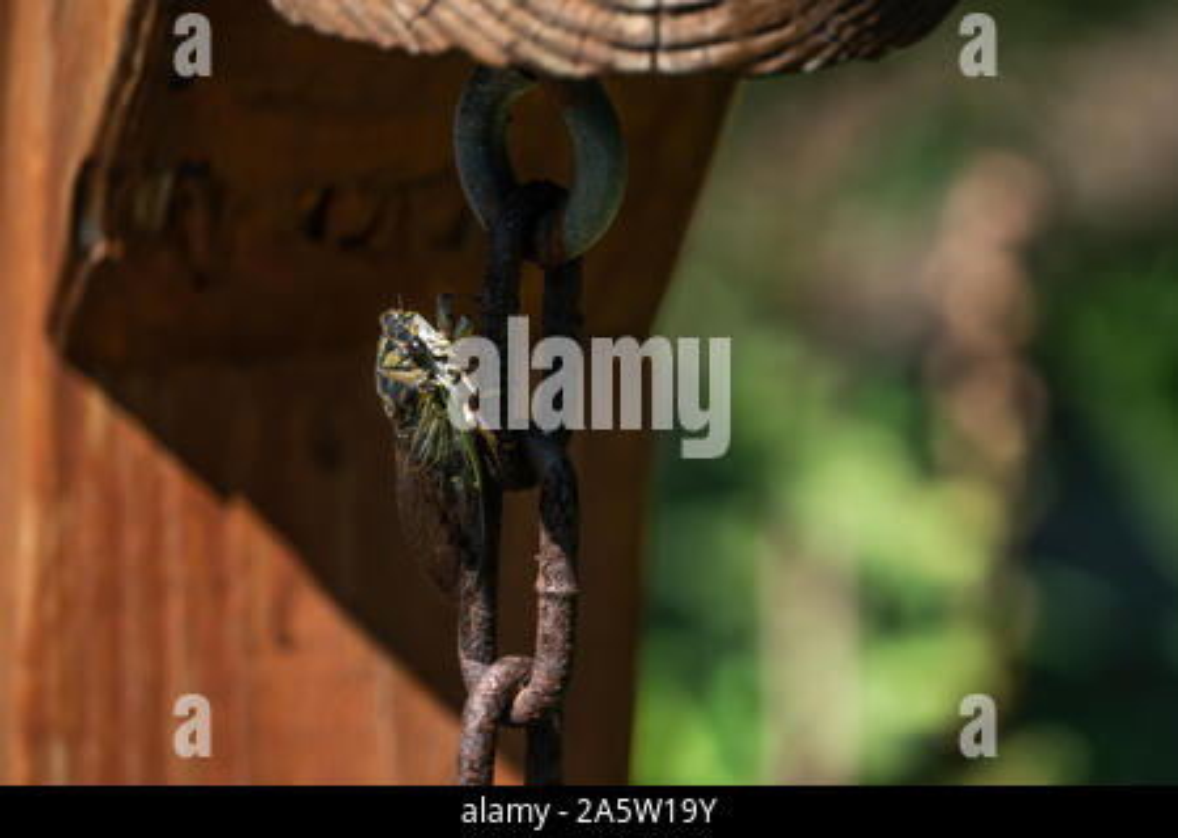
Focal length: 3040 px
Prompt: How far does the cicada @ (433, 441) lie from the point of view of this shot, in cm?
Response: The depth is 50.3cm.

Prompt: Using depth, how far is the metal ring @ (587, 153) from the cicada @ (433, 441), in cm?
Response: About 5.7cm.

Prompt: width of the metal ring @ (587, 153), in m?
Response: Roughly 0.027m.

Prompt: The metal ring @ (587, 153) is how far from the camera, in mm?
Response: It's 479mm away.

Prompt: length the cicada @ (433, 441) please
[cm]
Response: Probably 4.6cm.

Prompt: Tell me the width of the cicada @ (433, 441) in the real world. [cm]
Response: Close to 1.5cm.

